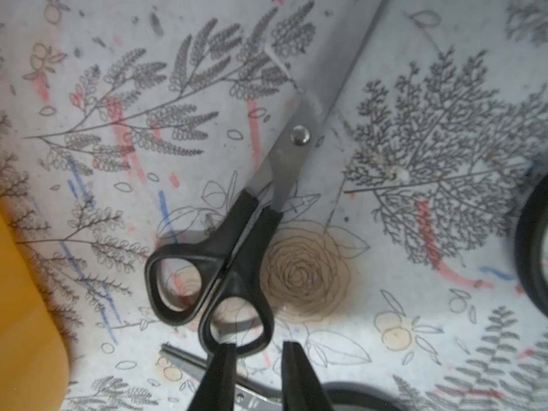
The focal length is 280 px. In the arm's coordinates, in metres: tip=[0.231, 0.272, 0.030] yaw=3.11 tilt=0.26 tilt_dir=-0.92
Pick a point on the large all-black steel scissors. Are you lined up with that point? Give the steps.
Large all-black steel scissors: at (352, 398)
Going straight down, the gripper lands at: (266, 324)
Error right in the image ≈ 0.035 m
Error up in the image ≈ -0.030 m
Image right, in the arm's axes = (cos(yaw), sin(yaw)) = (cos(3.11), sin(3.11)) = (-1.000, 0.032)
Image up, in the arm's axes = (-sin(yaw), cos(yaw)) = (-0.032, -1.000)
Move = error right × image right + error up × image up = 0.035 × (-1.000, 0.032) + (-0.030) × (-0.032, -1.000) = (-0.034, 0.031) m
Target = tip + move = (0.231, 0.272) + (-0.034, 0.031) = (0.197, 0.303) m
Distance to move = √((-0.034)² + 0.031²) = 0.046 m
Lined up (within 0.02 m)? 0.046 ≥ 0.02, so no
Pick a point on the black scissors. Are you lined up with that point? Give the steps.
Black scissors: at (227, 261)
Going straight down, the gripper lands at: (266, 324)
Error right in the image ≈ -0.016 m
Error up in the image ≈ 0.025 m
Image right, in the arm's axes = (cos(yaw), sin(yaw)) = (cos(3.11), sin(3.11)) = (-1.000, 0.032)
Image up, in the arm's axes = (-sin(yaw), cos(yaw)) = (-0.032, -1.000)
Move = error right × image right + error up × image up = -0.016 × (-1.000, 0.032) + 0.025 × (-0.032, -1.000) = (0.015, -0.026) m
Target = tip + move = (0.231, 0.272) + (0.015, -0.026) = (0.246, 0.246) m
Distance to move = √(0.015² + (-0.026)²) = 0.030 m
Lined up (within 0.02 m)? 0.030 ≥ 0.02, so no
